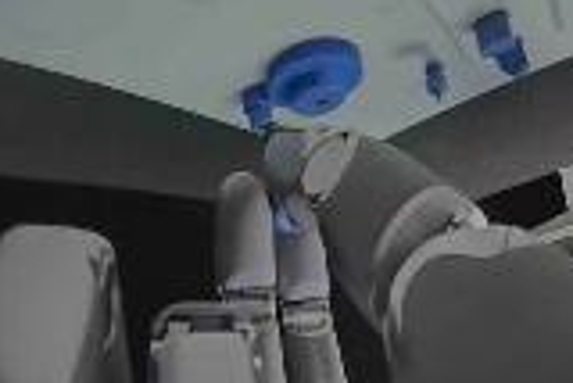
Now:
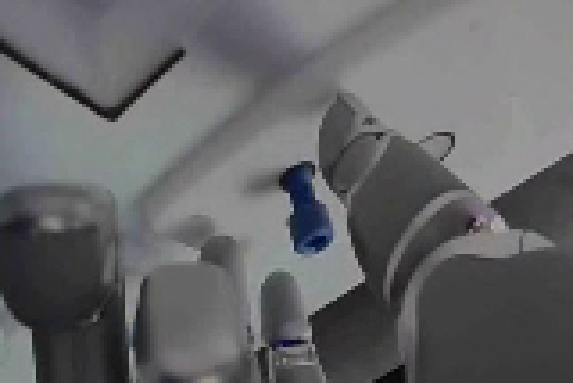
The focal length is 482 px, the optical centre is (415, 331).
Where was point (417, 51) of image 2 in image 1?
out of view
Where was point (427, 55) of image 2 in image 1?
out of view
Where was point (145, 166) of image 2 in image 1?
out of view
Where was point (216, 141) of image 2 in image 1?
out of view
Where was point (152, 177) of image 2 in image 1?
out of view
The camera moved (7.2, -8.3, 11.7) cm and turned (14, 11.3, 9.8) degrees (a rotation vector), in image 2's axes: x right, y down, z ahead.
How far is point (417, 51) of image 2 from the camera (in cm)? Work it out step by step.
Match in image 1: out of view, so can't triangulate
Estimated depth: about 12.2 cm
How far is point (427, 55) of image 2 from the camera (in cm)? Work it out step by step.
Match in image 1: out of view, so can't triangulate
Estimated depth: about 12.5 cm
